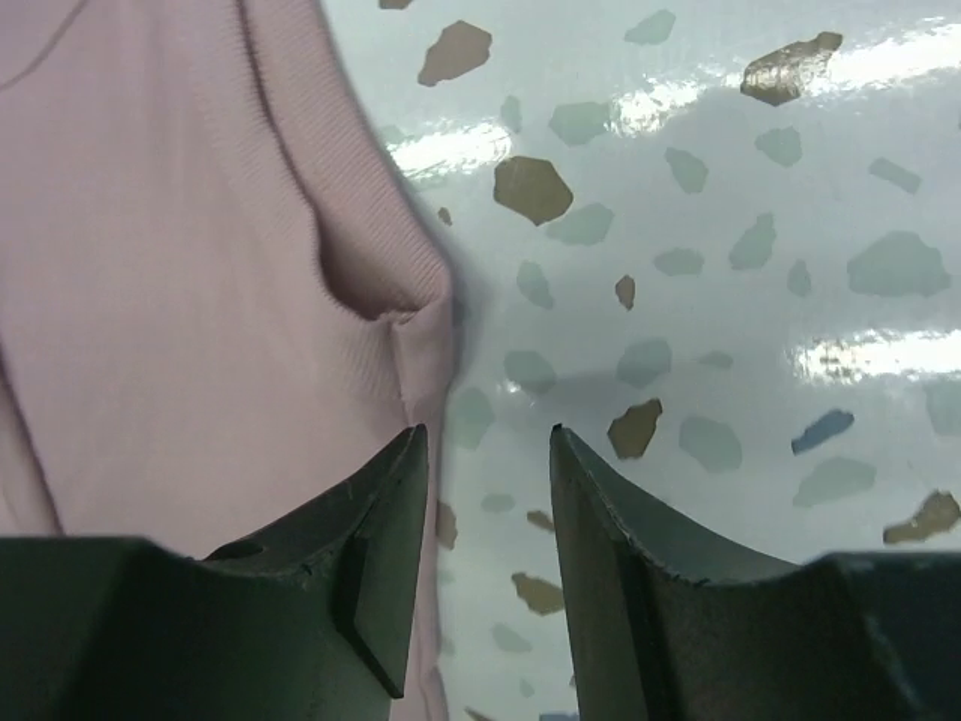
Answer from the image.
the pink cloth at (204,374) distance (gripper tips) (cm): 11.9
